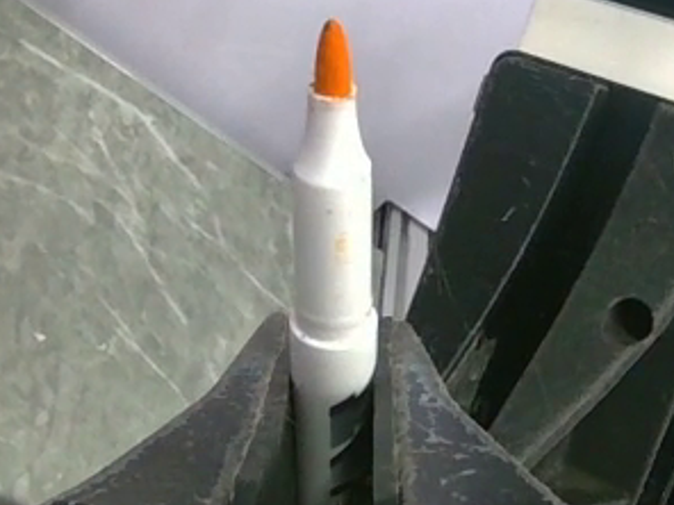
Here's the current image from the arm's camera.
**From the viewpoint of this shot, is pixel (606, 217) under 8 centimetres away?**
no

**Pixel (547, 362) and pixel (253, 239): which one is nearer to the camera?**
pixel (547, 362)

**What depth does the camera see pixel (474, 210) at? Answer in cm.**
18.8 centimetres

**What distance is pixel (520, 1) from the camera at? Answer in cm.**
71.6 centimetres

**In this picture, how far from the camera is pixel (28, 139)? Answer in cm.**
60.5 centimetres

**Would you say pixel (495, 87) lies more than 39 centimetres from where the camera is?**
no

**Tell me the distance between pixel (606, 217) and pixel (547, 362). Answer in cm.**
3.2 centimetres

